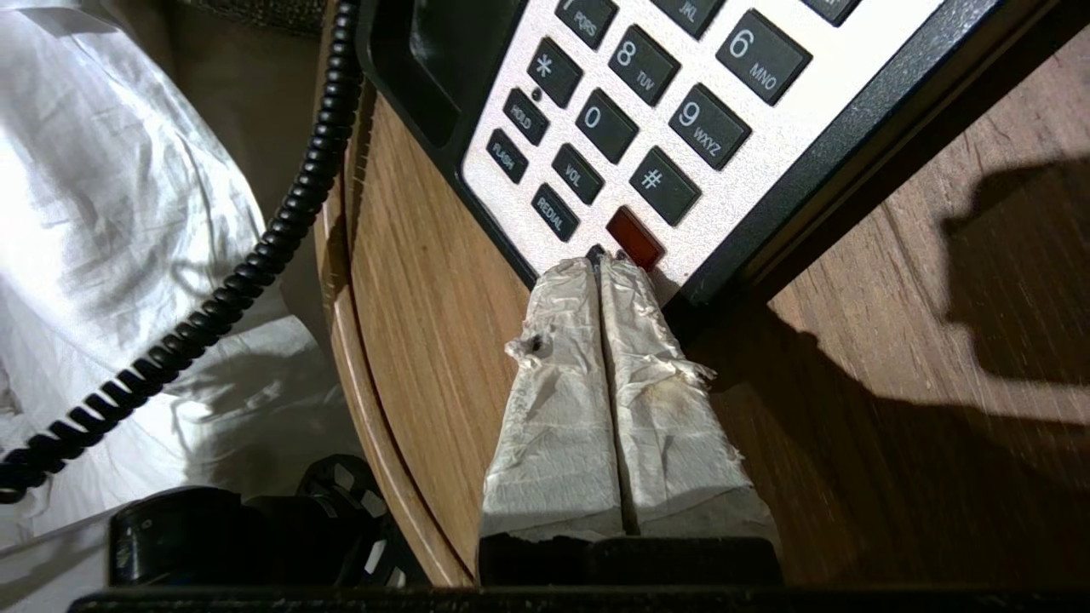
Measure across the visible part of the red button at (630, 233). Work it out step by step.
Actual span ≈ 1.5 cm
Edge pixels: (614, 215), (657, 264)
Span in pixels = √((657 − 614)² + (264 − 215)²) = 65 px
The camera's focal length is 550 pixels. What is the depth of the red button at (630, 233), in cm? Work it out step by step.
Depth = focal length × actual span ÷ span in pixels = 550 × 1.5 ÷ 65 = 12.7 cm
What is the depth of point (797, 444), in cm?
14.1
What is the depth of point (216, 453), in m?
0.511
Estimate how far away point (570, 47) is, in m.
0.124
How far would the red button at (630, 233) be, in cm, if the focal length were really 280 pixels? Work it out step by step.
Depth = focal length × actual span ÷ span in pixels = 280 × 1.5 ÷ 65 = 6.5 cm
